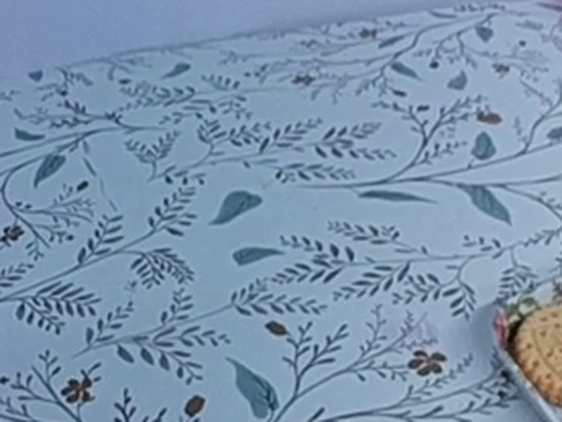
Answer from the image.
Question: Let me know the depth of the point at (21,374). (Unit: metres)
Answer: Roughly 0.269 m

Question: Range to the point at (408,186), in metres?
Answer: Roughly 0.363 m

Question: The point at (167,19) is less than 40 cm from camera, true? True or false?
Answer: False

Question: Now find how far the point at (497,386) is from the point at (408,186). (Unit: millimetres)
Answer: Roughly 135 mm

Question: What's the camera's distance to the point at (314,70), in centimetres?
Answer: Roughly 47.5 cm

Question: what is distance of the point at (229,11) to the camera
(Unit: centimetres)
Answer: Roughly 51.8 cm

